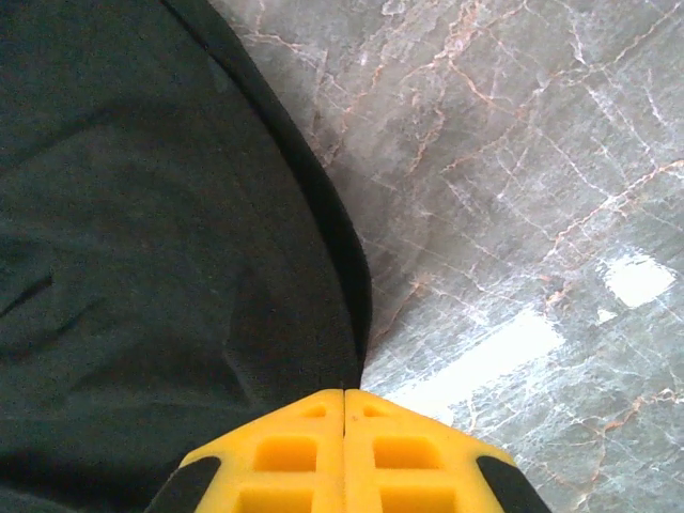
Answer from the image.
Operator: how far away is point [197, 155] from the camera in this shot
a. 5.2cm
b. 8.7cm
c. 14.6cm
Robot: c. 14.6cm
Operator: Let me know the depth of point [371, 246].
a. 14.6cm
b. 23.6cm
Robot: a. 14.6cm
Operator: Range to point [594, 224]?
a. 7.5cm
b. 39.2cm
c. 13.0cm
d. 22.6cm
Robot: c. 13.0cm
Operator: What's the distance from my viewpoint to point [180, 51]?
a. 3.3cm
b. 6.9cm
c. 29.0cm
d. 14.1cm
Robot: d. 14.1cm
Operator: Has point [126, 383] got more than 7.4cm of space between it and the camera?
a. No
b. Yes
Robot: b. Yes
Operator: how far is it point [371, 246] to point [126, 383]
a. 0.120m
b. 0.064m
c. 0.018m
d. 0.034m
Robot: a. 0.120m
